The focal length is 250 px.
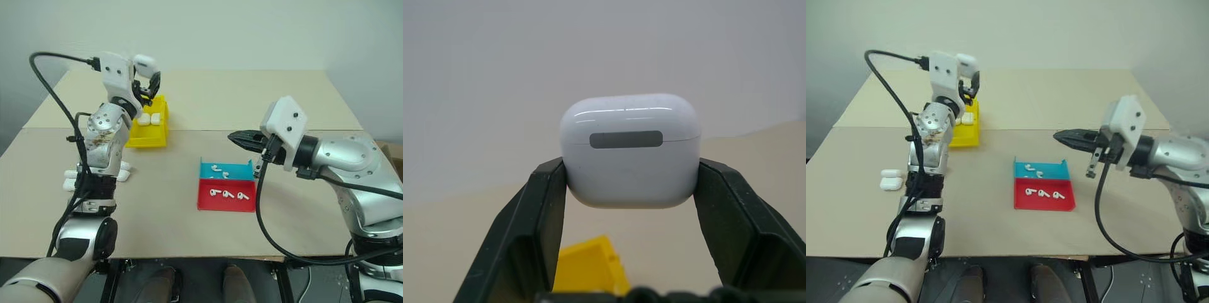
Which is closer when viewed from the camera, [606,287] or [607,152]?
[607,152]

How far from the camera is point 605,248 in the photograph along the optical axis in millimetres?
244

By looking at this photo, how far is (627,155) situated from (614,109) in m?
0.016

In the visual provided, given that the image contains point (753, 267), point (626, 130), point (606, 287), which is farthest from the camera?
point (606, 287)

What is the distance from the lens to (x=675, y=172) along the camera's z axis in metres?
0.084

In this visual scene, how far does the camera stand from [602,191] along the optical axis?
0.090 m

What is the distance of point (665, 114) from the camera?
80 mm

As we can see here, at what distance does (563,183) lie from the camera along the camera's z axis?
0.093 metres

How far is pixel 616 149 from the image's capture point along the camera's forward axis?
8.4 centimetres

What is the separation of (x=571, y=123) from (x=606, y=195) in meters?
0.028

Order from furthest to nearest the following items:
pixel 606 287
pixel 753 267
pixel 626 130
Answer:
pixel 606 287
pixel 626 130
pixel 753 267

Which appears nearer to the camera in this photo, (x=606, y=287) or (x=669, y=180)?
(x=669, y=180)

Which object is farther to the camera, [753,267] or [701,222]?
[701,222]

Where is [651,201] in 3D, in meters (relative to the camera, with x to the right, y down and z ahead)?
(0.017, 0.017, 0.089)

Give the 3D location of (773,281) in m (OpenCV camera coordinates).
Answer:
(0.041, 0.031, 0.059)

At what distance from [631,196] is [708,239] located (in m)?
0.029

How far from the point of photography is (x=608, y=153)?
0.084 metres

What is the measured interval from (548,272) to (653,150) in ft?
0.159

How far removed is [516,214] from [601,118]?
0.040 m

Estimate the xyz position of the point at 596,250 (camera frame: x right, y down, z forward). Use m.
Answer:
(-0.007, 0.096, 0.244)

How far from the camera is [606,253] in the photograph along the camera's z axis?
0.781 feet

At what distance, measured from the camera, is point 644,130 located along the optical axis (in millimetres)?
82

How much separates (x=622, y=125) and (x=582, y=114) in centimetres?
1.4
